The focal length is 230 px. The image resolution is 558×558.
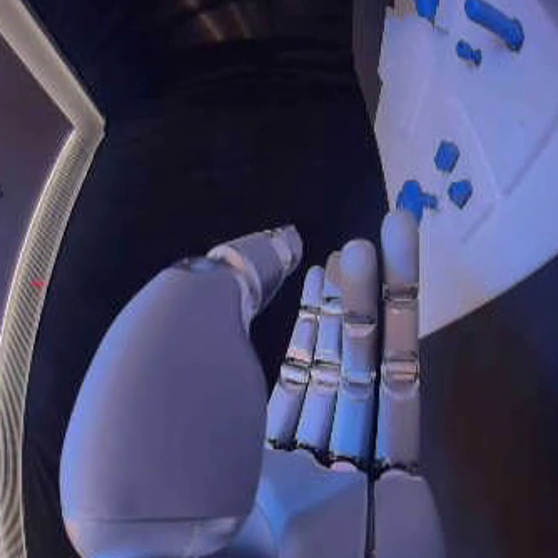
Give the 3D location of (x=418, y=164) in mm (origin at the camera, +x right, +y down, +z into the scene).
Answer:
(184, -123, 260)

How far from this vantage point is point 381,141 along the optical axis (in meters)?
0.412

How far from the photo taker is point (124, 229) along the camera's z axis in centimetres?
104.5

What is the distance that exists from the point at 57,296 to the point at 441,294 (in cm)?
173.8

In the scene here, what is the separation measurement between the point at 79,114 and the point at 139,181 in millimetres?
931

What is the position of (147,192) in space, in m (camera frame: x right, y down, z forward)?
(-0.706, -0.403, 1.094)

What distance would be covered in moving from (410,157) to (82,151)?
207.8cm

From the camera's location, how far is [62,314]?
942 millimetres

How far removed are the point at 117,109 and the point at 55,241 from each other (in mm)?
1065

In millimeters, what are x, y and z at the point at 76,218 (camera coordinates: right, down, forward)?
(-1392, -399, 1167)

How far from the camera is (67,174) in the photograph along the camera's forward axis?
3.805ft

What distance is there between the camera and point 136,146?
1255mm

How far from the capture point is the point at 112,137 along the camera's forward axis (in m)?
1.368

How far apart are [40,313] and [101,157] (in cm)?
102.2

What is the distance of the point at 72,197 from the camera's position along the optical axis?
120.3 centimetres

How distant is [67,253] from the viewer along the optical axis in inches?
42.52

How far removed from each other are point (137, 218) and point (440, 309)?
1.280 m

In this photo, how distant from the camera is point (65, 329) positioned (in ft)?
2.996
